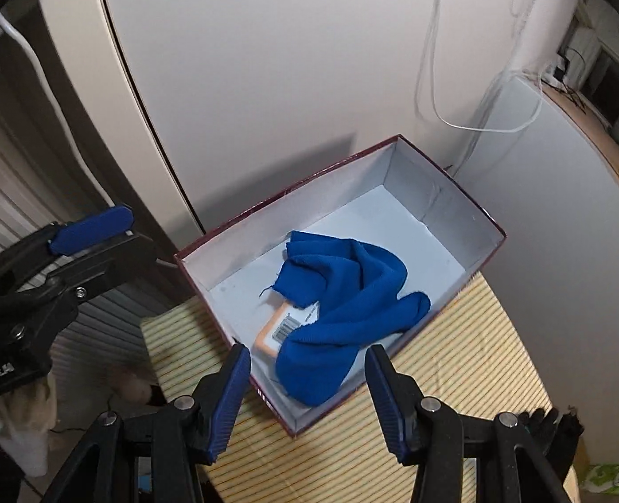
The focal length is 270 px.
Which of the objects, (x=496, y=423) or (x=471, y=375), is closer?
(x=496, y=423)

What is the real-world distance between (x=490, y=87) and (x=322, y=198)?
453 mm

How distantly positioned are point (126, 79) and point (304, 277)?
24.0 centimetres

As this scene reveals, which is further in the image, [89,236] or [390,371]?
[89,236]

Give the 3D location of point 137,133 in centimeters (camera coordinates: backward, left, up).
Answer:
(-17.6, 13.9, 10.1)

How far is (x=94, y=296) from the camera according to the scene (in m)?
0.080

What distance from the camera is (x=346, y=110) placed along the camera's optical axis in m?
0.300

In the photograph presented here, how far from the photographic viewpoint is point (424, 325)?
0.208 m

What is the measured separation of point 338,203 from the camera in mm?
359

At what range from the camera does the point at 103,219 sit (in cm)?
12.5

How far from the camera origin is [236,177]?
0.975 feet

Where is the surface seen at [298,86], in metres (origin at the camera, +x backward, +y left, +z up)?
(-0.238, 0.011, 0.166)

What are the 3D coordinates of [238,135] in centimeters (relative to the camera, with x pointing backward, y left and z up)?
(-25.0, 7.0, 11.8)

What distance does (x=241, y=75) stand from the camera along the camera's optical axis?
0.196 meters

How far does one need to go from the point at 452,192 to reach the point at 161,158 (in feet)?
1.029

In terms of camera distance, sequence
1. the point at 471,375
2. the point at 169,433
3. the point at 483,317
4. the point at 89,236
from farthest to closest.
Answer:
the point at 483,317 → the point at 471,375 → the point at 89,236 → the point at 169,433

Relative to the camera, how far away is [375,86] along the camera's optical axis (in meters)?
0.285

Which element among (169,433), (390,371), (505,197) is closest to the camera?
(169,433)

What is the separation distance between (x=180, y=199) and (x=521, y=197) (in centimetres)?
65.6

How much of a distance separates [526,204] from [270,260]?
0.571 m

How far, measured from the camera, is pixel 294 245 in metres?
0.311

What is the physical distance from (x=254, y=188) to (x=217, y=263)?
0.109m
